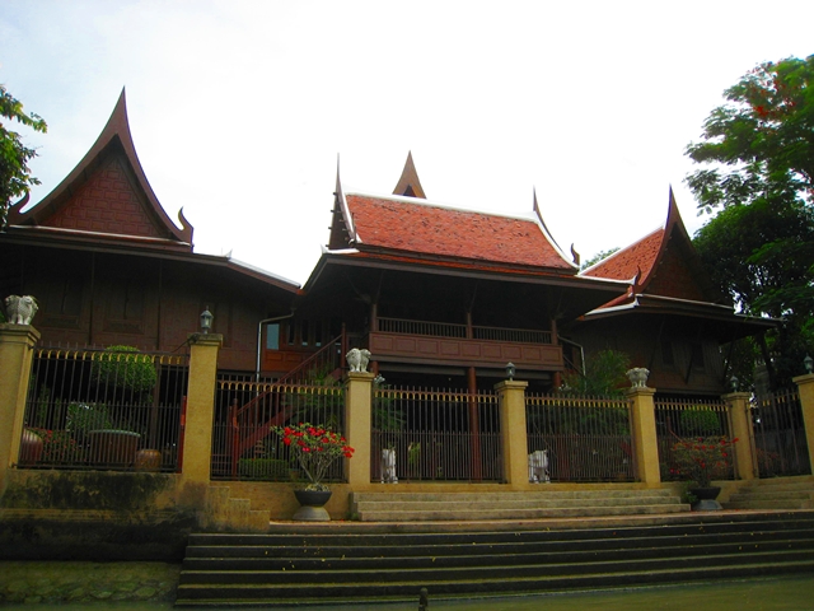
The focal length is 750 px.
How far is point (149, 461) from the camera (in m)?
9.39
